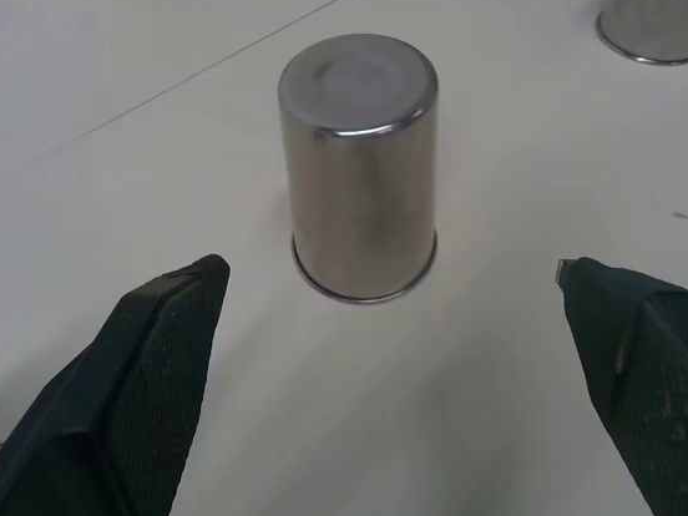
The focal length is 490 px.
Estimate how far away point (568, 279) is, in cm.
9.4
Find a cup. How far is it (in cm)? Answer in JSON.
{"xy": [359, 170], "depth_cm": 14.1}
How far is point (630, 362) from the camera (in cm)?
7.4
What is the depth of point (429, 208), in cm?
17.4
